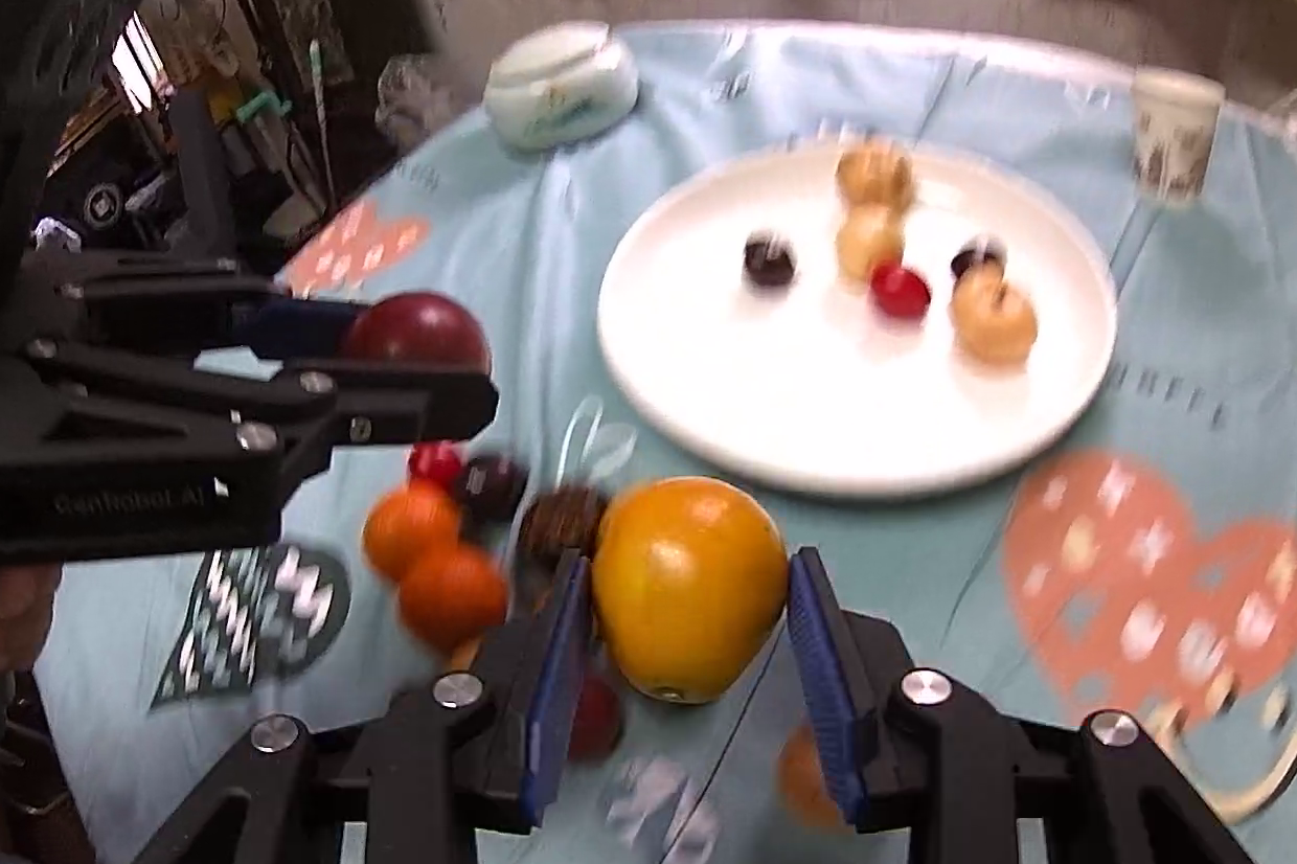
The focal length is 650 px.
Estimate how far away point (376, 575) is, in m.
0.269
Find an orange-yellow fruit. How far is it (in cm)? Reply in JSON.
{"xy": [688, 564], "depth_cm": 10.5}
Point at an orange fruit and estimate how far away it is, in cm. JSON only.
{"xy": [415, 522], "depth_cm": 24.3}
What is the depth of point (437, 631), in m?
0.217
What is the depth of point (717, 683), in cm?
10.7
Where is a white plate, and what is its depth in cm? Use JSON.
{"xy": [798, 389], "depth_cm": 28.8}
